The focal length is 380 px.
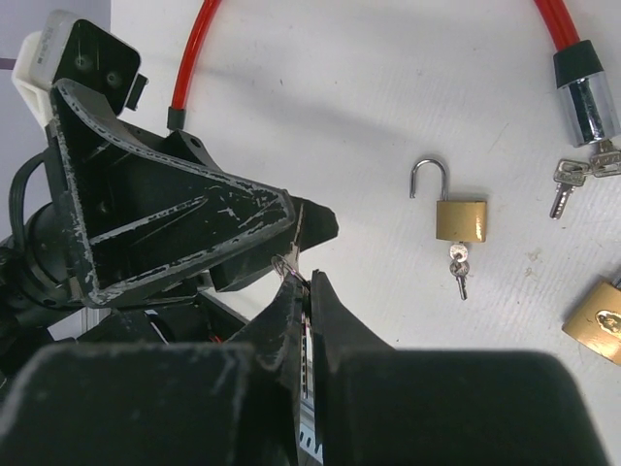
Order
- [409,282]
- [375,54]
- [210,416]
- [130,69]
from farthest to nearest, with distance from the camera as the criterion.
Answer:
[409,282]
[375,54]
[130,69]
[210,416]

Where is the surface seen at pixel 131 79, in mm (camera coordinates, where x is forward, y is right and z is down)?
(222, -107, -93)

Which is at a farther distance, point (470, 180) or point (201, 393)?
point (470, 180)

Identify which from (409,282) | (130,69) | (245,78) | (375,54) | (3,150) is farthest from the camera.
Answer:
(3,150)

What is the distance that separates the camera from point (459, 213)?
288 mm

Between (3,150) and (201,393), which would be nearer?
(201,393)

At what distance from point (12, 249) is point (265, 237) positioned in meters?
0.16

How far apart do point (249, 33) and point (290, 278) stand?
0.32 meters

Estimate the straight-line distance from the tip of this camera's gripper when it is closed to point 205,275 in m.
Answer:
0.08

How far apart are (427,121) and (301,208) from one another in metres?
0.17

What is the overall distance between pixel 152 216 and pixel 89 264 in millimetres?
29

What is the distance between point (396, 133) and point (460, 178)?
2.52 inches

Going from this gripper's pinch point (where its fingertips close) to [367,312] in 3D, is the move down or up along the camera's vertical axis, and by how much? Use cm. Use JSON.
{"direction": "down", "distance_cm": 5.6}

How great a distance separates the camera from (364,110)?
12.78 inches

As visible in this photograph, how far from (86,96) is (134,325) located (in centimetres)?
30.3

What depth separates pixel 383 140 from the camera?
32.1 cm

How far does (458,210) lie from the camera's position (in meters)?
0.29

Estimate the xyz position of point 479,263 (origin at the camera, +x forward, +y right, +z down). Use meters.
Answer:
(0.299, 0.133, 0.022)

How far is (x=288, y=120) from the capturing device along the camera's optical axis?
0.37m

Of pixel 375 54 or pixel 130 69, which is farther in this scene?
pixel 375 54

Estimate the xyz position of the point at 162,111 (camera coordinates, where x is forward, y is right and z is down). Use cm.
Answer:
(46.5, -18.5, -15.4)

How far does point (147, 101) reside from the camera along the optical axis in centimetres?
47.8

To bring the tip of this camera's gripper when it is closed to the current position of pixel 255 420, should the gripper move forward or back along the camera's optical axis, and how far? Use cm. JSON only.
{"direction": "back", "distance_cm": 11.1}

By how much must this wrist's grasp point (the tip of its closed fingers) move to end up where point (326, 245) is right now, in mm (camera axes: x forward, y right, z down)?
(225, 16, -8)

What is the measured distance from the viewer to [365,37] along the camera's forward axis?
311 millimetres

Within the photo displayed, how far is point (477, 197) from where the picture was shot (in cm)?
28.9

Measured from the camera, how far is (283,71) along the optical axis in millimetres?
360
